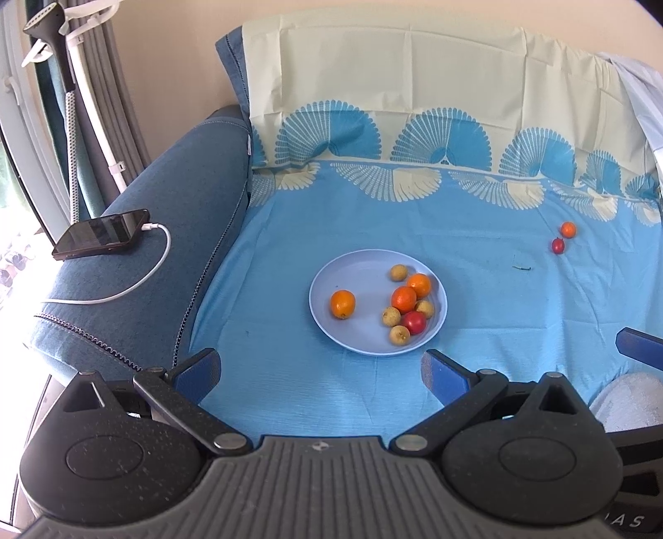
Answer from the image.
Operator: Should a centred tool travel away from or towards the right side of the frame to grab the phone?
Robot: Away from.
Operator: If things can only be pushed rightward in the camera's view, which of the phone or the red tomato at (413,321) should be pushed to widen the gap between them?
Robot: The red tomato.
